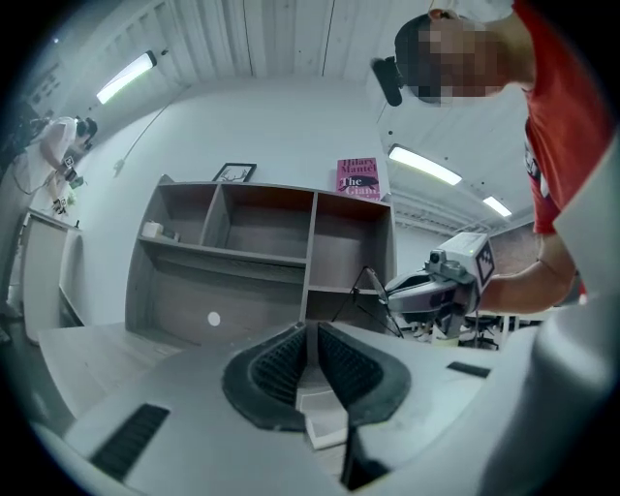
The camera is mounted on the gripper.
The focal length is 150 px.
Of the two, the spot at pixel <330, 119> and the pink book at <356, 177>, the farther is the spot at pixel <330, 119>.
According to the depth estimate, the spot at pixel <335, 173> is 612 mm from the camera.
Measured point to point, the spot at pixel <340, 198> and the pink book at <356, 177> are 163 mm apart.
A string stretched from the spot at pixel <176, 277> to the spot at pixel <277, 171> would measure 600 mm.
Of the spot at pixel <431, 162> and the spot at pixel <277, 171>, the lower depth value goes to the spot at pixel <277, 171>.
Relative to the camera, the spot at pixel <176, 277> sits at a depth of 440 mm.
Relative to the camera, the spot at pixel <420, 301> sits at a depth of 155 mm.
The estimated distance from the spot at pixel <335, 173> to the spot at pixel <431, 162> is 1644 mm.
